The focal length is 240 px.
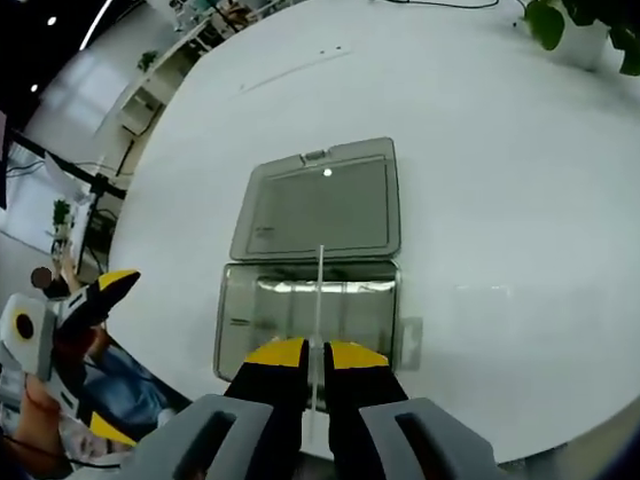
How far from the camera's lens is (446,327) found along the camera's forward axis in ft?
0.546

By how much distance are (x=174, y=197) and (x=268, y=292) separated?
308mm

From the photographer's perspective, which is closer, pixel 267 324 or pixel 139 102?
pixel 267 324

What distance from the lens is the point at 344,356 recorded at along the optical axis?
0.297ft

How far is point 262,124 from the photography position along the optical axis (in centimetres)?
34.9

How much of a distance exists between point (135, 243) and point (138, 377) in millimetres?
594

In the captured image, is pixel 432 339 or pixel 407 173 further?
pixel 407 173

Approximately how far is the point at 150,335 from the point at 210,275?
0.196 m

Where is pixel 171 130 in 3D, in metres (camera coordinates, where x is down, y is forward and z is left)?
(-0.319, 0.560, 0.433)

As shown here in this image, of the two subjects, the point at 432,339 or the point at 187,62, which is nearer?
the point at 432,339

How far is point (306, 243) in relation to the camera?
0.214m

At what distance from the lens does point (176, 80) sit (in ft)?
8.450

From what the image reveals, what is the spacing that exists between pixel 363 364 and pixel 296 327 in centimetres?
14.6

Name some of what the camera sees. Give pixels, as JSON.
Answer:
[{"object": "thin clear divider", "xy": [321, 284]}]

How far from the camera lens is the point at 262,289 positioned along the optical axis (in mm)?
249

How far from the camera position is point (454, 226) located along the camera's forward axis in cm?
18.7

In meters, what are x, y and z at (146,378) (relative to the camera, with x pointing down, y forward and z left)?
(0.518, 0.612, 0.632)

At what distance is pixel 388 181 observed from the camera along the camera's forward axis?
198 millimetres
